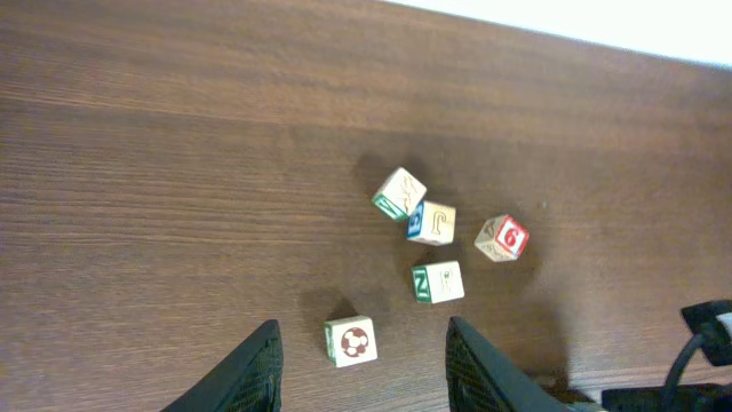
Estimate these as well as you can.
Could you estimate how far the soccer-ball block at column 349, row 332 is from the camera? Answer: 27.2 centimetres.
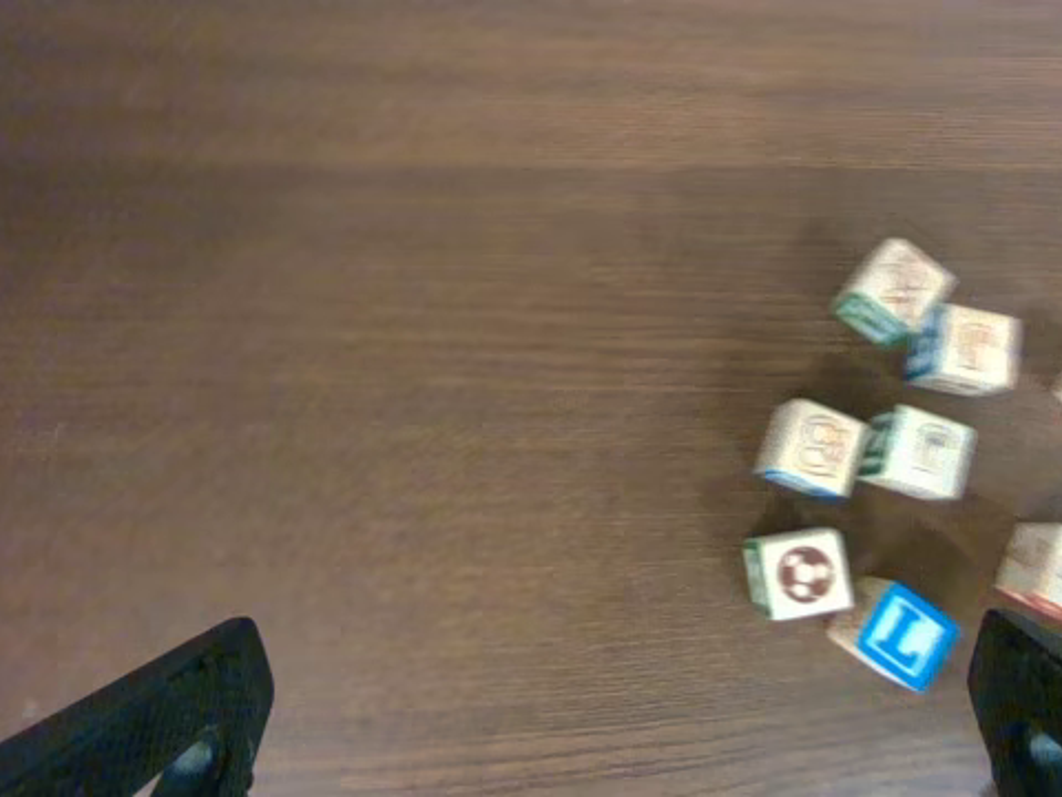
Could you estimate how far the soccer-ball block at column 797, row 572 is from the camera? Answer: 27.3 centimetres.
